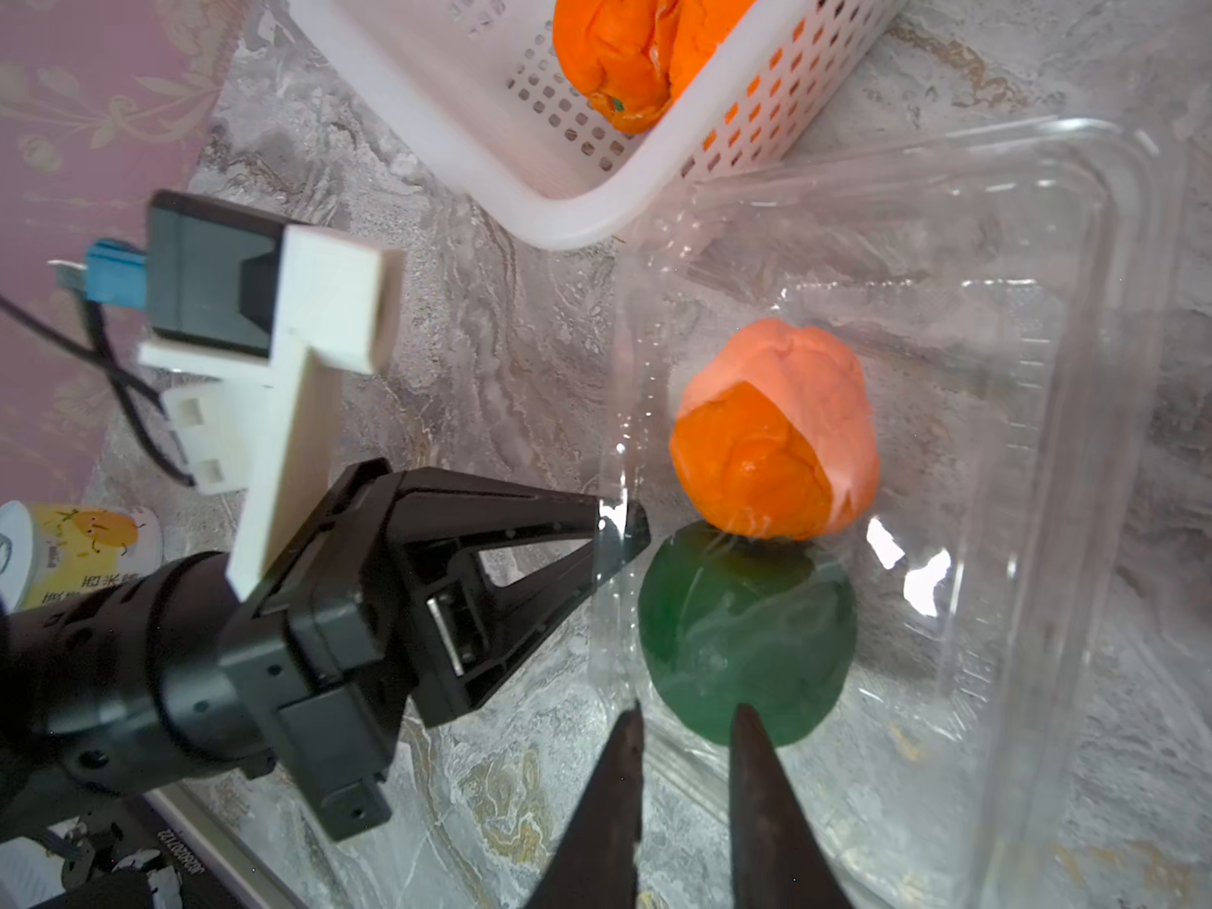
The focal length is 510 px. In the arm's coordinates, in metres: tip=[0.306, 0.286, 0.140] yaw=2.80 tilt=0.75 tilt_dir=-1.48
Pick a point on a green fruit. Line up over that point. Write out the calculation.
Green fruit: pixel (748, 607)
Going straight down, the gripper lands at: (746, 680)
Gap right in the image ≈ 0.001 m
Gap up in the image ≈ 0.018 m
Image right, in the arm's axes = (cos(yaw), sin(yaw)) = (cos(2.80), sin(2.80)) = (-0.942, 0.335)
Image up, in the arm's axes = (-sin(yaw), cos(yaw)) = (-0.335, -0.942)
Move = gap right * image right + gap up * image up = 0.001 * (-0.942, 0.335) + 0.018 * (-0.335, -0.942) = (-0.007, -0.017) m
New position = tip + move = (0.306, 0.286) + (-0.007, -0.017) = (0.299, 0.269) m
Distance to move = sqrt((-0.007)^2 + (-0.017)^2) = 0.018 m
Lined up before the move (within 0.02 m)? 0.018 < 0.02, so yes
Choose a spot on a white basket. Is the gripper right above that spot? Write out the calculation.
White basket: pixel (449, 67)
Going straight down, the gripper lands at: (746, 680)
Gap right in the image ≈ -0.173 m
Gap up in the image ≈ 0.280 m
Image right, in the arm's axes = (cos(yaw), sin(yaw)) = (cos(2.80), sin(2.80)) = (-0.942, 0.335)
Image up, in the arm's axes = (-sin(yaw), cos(yaw)) = (-0.335, -0.942)
Move = gap right * image right + gap up * image up = -0.173 * (-0.942, 0.335) + 0.280 * (-0.335, -0.942) = (0.069, -0.322) m
New position = tip + move = (0.306, 0.286) + (0.069, -0.322) = (0.375, -0.036) m
Distance to move = sqrt(0.069^2 + (-0.322)^2) = 0.329 m
Lined up (within 0.02 m)? 0.329 >= 0.02, so no
